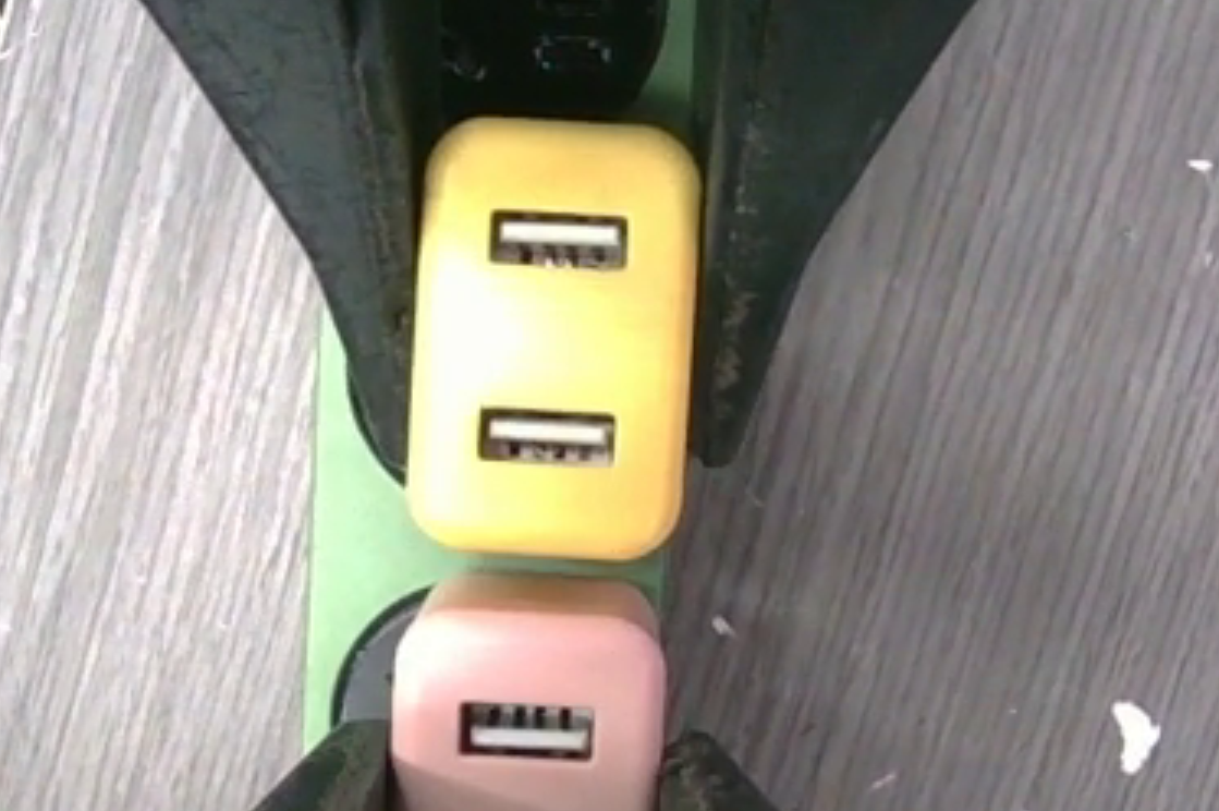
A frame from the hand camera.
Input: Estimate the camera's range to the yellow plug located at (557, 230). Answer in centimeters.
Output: 12.9 centimeters
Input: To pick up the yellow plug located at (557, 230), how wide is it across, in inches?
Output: 1.0 inches
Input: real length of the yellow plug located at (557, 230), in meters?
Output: 0.039 meters
